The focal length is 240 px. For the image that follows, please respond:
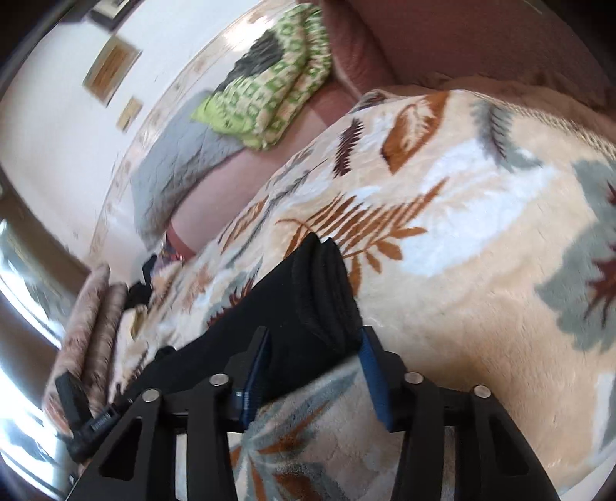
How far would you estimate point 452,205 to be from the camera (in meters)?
0.130

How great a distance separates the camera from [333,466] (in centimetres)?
8.8

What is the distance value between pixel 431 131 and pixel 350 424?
271 mm

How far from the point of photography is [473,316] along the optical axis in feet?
0.282

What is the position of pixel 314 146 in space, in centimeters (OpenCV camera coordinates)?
(1.0, -29.7, 50.3)

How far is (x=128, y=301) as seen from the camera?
816 mm

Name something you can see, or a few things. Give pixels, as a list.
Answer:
- pants (308, 301)

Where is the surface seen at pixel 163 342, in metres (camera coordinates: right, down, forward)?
(-0.295, 0.139, 0.399)

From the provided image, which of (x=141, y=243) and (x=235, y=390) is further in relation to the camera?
(x=141, y=243)

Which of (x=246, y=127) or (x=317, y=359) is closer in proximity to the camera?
(x=317, y=359)

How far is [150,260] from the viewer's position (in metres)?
1.058

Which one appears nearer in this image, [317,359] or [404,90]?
[317,359]

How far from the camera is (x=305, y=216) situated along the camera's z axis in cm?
26.3

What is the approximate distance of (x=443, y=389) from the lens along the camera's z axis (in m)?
0.069

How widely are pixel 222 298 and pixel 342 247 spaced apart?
0.644ft

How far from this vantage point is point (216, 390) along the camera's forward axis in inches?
2.67

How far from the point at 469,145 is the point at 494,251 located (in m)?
0.118

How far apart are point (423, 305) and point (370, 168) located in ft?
0.605
